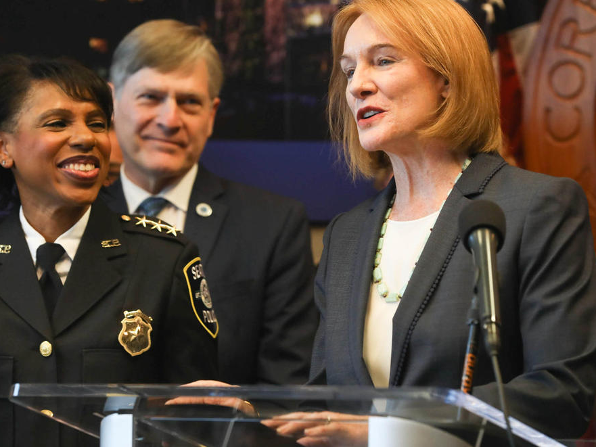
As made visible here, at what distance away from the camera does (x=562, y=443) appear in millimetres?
3281

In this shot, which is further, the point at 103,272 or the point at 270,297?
the point at 270,297

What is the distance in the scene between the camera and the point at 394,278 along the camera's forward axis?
439cm

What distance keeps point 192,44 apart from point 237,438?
4.19 m

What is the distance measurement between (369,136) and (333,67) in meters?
0.66

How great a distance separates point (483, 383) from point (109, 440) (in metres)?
0.93

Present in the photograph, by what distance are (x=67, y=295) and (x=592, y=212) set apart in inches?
109

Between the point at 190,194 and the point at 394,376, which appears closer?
the point at 394,376

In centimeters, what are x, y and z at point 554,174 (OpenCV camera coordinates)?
(96, -19, 714)

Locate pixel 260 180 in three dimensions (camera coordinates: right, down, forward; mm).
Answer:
(-157, -179, 7858)

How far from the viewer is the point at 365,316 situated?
4322 millimetres

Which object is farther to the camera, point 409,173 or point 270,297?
point 270,297

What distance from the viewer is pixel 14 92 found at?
5.12 metres

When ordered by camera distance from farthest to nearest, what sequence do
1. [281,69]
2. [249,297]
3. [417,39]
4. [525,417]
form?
[281,69] → [249,297] → [417,39] → [525,417]

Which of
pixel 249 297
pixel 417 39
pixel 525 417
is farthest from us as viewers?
pixel 249 297

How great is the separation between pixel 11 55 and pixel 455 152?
1422 millimetres

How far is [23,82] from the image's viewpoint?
5116 mm

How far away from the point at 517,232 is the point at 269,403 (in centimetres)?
108

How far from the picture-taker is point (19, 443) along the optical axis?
459 centimetres

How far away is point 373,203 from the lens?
189 inches

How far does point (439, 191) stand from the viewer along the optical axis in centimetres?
446

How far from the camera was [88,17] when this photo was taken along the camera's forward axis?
7779 millimetres

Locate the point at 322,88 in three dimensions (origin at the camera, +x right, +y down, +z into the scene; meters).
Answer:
(0.10, -0.55, 7.76)
